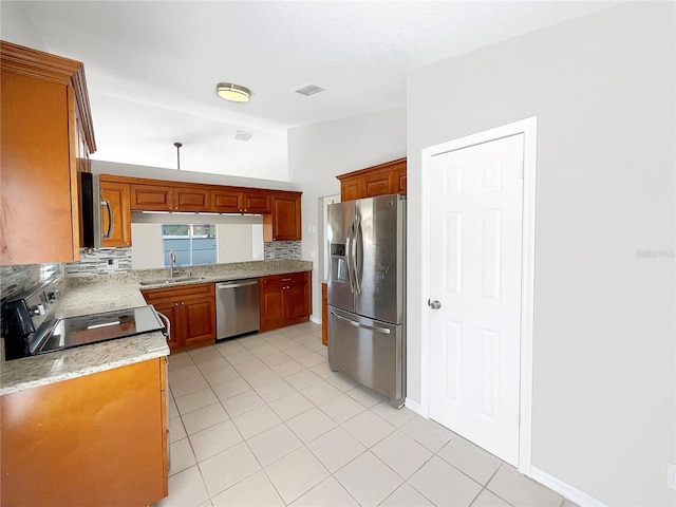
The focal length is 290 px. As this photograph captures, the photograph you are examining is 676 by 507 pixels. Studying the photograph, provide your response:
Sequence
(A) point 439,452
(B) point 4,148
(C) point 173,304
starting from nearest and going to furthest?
(B) point 4,148 < (A) point 439,452 < (C) point 173,304

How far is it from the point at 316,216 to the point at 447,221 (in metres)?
2.76

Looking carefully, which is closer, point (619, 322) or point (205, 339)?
point (619, 322)

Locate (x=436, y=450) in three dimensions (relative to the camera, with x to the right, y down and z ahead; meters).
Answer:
(0.66, 1.33, 1.97)

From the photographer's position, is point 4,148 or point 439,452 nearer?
point 4,148

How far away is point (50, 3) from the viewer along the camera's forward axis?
178 centimetres

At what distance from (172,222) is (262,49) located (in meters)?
2.65

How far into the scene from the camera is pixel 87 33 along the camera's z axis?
80.5 inches

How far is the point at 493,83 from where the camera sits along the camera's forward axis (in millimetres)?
1832

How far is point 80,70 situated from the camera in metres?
1.27

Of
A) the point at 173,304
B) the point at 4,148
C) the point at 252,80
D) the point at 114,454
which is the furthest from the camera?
the point at 173,304

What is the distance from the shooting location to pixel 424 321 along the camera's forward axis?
7.53 ft

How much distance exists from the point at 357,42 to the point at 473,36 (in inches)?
29.8

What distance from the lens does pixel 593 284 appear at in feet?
4.91

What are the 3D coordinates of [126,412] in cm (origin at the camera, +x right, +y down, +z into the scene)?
(-101, 76, 139)

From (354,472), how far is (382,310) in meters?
1.13

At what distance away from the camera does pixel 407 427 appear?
2207mm

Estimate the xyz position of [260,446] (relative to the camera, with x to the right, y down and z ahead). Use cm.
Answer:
(-53, 132, 201)

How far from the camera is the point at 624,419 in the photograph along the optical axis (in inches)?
55.6

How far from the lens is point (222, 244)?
14.8 ft

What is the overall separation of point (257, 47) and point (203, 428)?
2865 mm

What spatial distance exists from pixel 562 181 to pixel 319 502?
2.18 m

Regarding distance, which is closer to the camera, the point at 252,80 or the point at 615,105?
the point at 615,105
